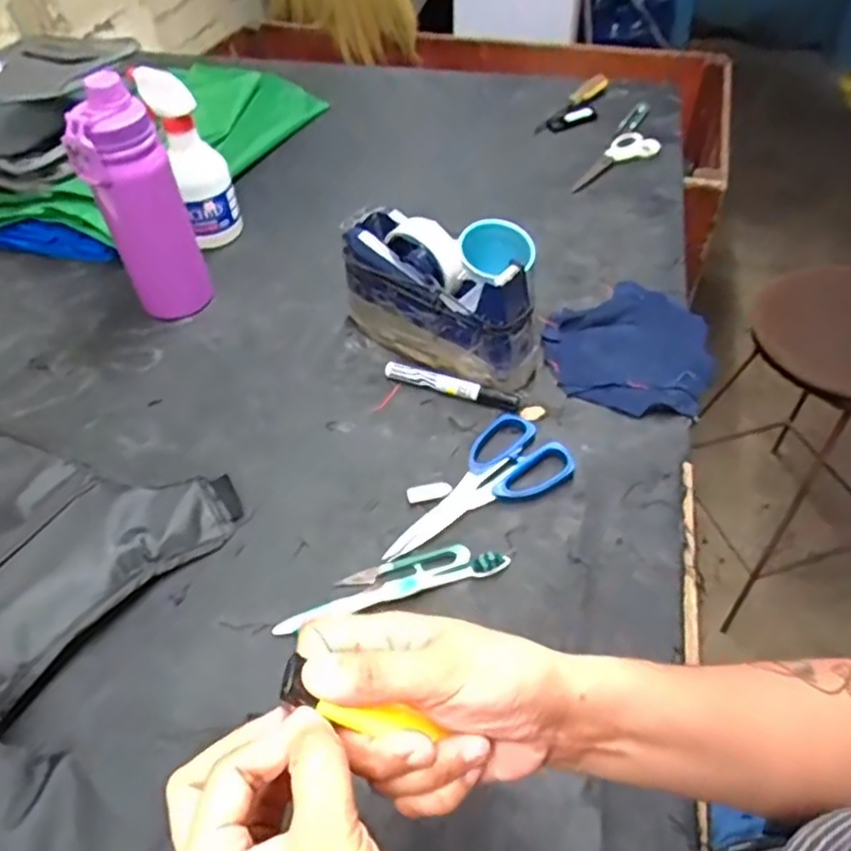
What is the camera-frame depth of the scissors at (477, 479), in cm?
56.5
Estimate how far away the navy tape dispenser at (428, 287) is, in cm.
65.0
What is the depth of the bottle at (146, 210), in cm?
67.0
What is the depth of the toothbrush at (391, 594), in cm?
50.8
